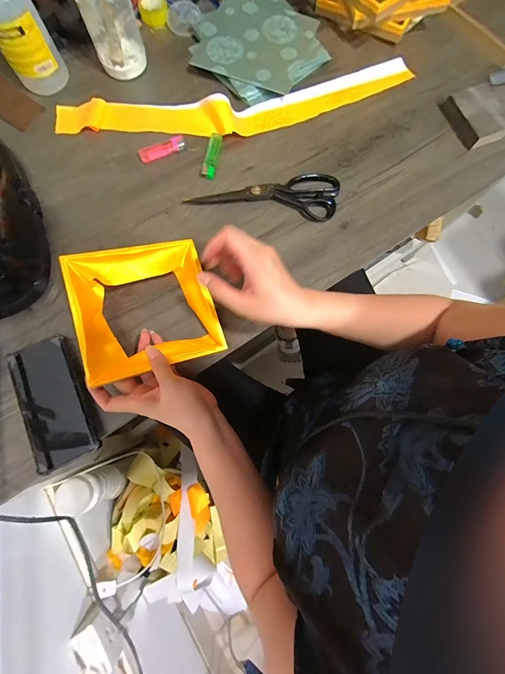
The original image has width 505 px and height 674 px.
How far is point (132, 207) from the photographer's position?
468 millimetres

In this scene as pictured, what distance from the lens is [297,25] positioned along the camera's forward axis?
1.716 feet

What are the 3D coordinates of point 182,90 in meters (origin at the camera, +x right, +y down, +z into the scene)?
(-0.124, -0.435, 0.511)

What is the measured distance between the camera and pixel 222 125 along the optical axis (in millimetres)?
473

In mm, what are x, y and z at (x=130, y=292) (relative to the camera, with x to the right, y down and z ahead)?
(-181, -66, 428)

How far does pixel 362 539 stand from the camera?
0.669ft

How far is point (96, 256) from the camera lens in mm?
377

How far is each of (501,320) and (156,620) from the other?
95.0 cm

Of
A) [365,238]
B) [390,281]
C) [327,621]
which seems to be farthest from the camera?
[390,281]

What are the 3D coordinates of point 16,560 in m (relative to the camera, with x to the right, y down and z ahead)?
(-0.410, 0.389, 0.502)

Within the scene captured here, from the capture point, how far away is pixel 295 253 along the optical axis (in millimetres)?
446

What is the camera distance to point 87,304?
368mm

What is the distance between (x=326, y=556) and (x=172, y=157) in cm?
56.7

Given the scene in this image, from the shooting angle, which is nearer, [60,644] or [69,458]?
[60,644]

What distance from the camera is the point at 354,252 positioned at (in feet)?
1.474

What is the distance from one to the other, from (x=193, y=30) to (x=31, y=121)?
1.076 feet

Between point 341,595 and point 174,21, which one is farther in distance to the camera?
point 174,21

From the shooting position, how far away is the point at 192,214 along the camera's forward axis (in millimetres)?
455

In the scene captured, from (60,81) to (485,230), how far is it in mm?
1588

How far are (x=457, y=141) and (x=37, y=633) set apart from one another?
3.560ft

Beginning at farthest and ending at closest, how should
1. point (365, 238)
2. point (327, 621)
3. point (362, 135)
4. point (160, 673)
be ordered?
point (160, 673), point (362, 135), point (365, 238), point (327, 621)

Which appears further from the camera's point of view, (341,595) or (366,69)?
(366,69)

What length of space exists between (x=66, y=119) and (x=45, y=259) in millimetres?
259
